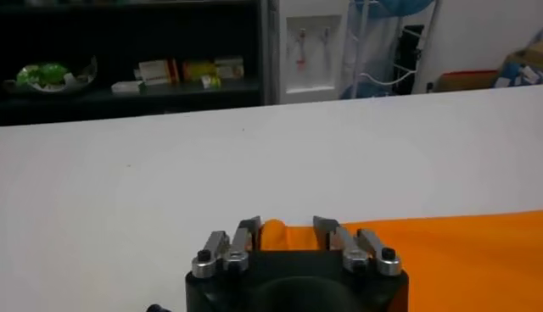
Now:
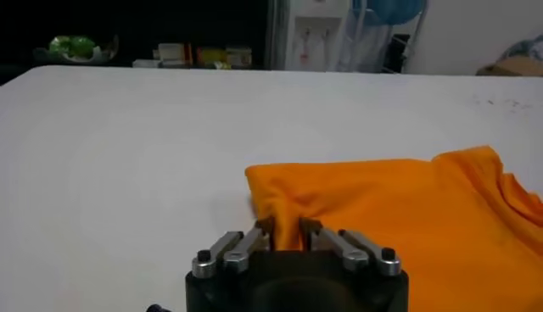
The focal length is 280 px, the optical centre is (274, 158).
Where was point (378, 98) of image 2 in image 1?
[395, 149]
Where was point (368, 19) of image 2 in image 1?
[374, 13]
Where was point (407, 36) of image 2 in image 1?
[421, 27]
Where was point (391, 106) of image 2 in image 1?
[417, 164]
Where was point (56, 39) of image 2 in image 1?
[24, 69]
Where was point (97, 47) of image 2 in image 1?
[70, 74]
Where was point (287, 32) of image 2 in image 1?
[278, 37]
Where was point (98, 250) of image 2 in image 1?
out of view
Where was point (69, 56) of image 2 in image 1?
[41, 86]
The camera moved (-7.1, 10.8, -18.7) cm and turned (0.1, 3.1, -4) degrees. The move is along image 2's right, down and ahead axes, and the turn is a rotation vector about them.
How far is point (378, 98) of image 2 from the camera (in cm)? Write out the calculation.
Same point in image 1: (395, 149)
Lens distortion: small
With the camera's turn undone = (395, 149) rotated by (-0.1, -3.1, 4) degrees = (378, 157)
Shift in y = 157 − 98 = 59 px
Pixels from centre = 157 − 158 = -1 px
Depth = (focal length × move down − pixels from centre × move ahead) / shift = (280 × 10.8 − (-1) × (-18.7)) / 59 = (3024 − 18.7) / 59 = 3005.3 / 59 = 50.9 cm
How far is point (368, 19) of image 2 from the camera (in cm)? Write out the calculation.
Same point in image 1: (374, 13)
Lens distortion: small
With the camera's turn undone = (374, 13) rotated by (-0.1, -3.1, 4) degrees = (367, 23)
Shift in y = 23 − 19 = 4 px, too small to triangulate
Depth by eye ≈ 151.7 cm
